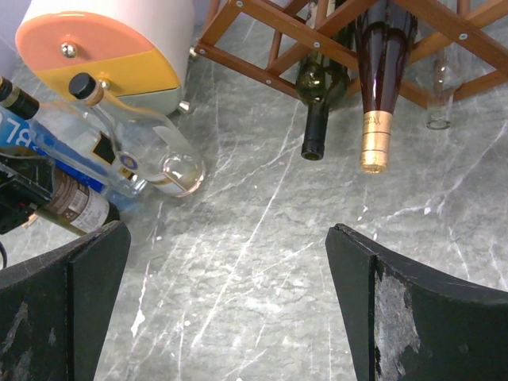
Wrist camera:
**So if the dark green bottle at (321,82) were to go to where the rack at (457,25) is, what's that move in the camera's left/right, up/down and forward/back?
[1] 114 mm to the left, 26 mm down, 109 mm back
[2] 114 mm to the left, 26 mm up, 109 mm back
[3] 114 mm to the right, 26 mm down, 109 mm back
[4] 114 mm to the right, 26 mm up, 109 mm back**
4

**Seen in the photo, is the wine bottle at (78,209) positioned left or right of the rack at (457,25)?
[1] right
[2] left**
2

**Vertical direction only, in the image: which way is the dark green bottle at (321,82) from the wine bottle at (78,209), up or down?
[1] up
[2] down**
1

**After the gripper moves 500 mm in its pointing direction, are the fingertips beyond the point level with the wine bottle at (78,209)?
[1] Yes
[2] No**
1

